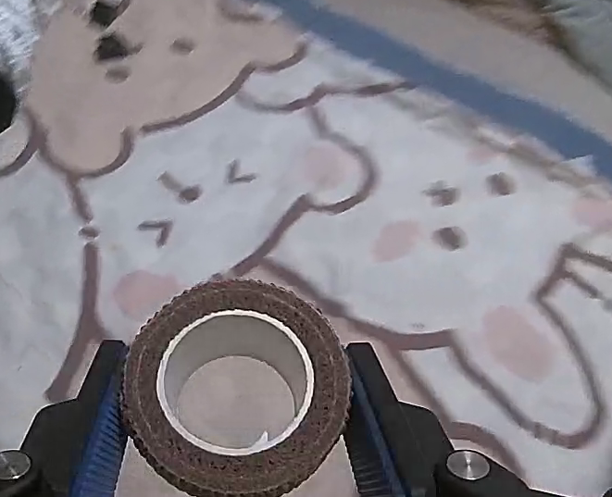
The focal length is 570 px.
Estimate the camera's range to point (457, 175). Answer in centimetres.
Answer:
I'd say 49.6 centimeters.
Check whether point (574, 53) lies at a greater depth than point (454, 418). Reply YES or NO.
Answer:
YES.
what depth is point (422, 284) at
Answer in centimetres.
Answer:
41.5 centimeters, roughly.
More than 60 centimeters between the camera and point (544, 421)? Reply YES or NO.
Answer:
NO.
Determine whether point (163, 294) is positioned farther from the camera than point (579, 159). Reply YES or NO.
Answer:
NO.
